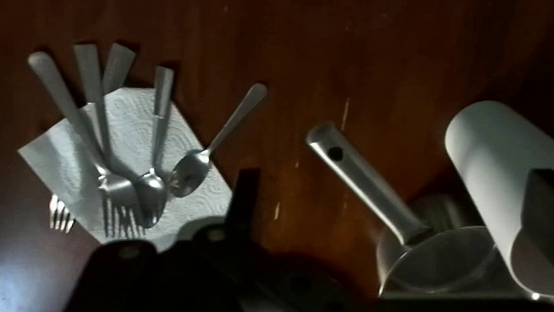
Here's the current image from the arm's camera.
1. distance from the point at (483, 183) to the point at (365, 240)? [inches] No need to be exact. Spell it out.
seven inches
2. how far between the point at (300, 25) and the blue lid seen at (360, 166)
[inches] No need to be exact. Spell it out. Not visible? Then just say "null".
null
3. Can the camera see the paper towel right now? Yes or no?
yes
